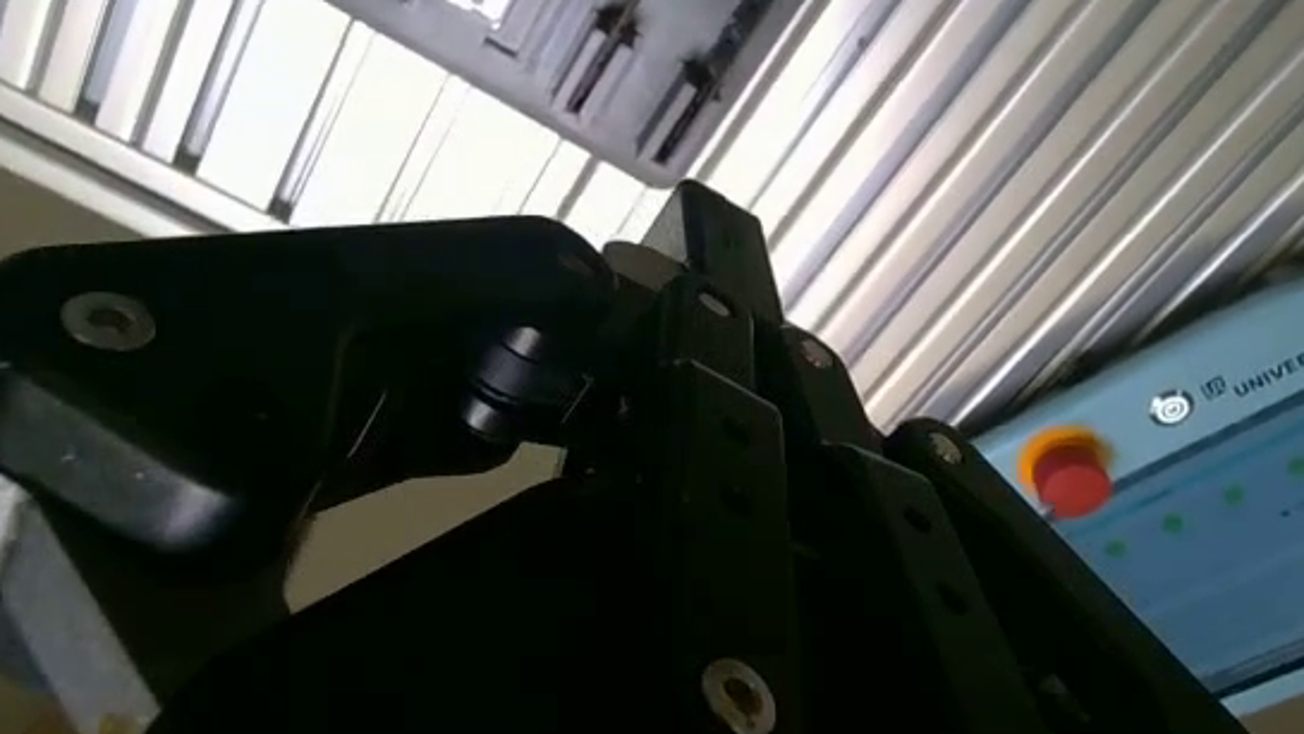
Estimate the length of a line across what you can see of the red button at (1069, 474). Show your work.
Actual size ≈ 3.0 cm
Endpoints: (1059, 446), (1084, 516)
Size in the image = sqrt((1084 - 1059)^2 + (516 - 446)^2) = 74 px
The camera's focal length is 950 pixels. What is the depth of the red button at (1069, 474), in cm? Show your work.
Depth = focal length * actual size / size in the image = 950 * 3.0 / 74 = 38.5 cm
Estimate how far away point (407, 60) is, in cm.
35.2
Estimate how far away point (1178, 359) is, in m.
0.374
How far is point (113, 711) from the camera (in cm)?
6.2
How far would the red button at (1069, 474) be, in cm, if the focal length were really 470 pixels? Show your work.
Depth = focal length * actual size / size in the image = 470 * 3.0 / 74 = 19.1 cm
